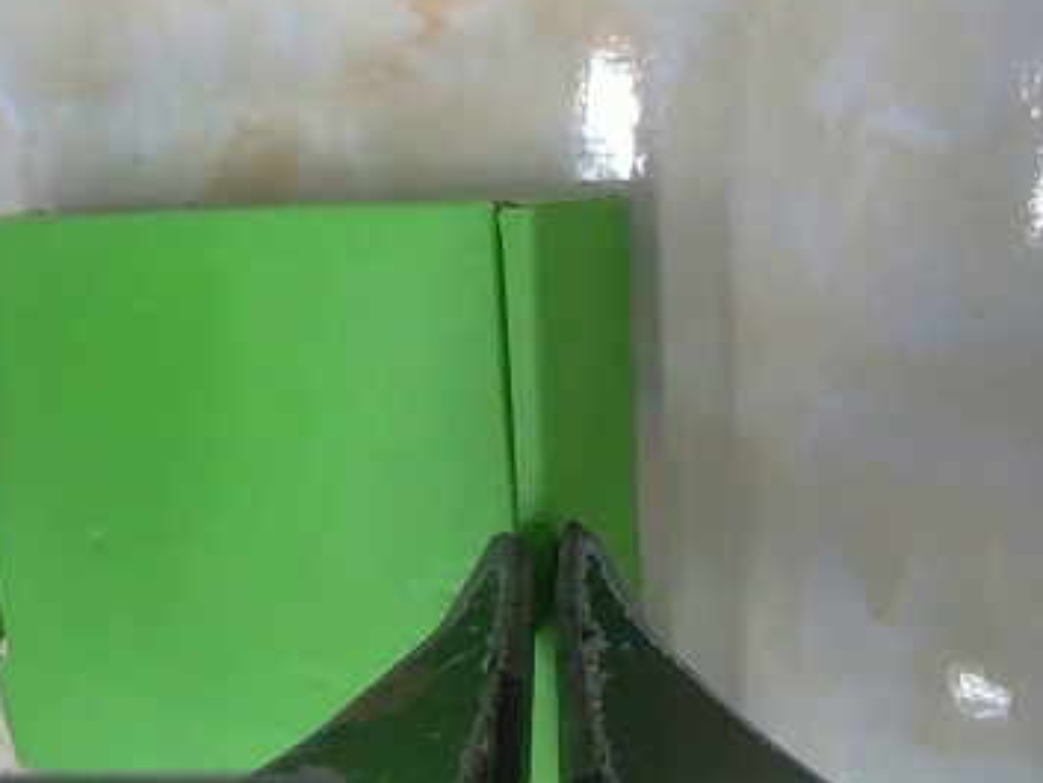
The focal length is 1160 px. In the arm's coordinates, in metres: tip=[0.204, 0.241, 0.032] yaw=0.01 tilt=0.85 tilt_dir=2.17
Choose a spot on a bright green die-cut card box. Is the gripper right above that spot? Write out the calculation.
Bright green die-cut card box: pixel (258, 426)
Where the gripper would land: (638, 513)
Error right in the picture ~ -0.047 m
Error up in the picture ~ 0.012 m
Picture right, in the arm's axes = (cos(yaw), sin(yaw)) = (cos(0.01), sin(0.01)) = (1.000, 0.010)
Picture up, in the arm's axes = (-sin(yaw), cos(yaw)) = (-0.010, 1.000)
Move = error right * picture right + error up * picture up = -0.047 * (1.000, 0.010) + 0.012 * (-0.010, 1.000) = (-0.047, 0.012) m
New position = tip + move = (0.204, 0.241) + (-0.047, 0.012) = (0.157, 0.253) m
Distance to move = sqrt((-0.047)**2 + 0.012**2) = 0.049 m
Lined up (within 0.02 m)? 0.049 >= 0.02, so no
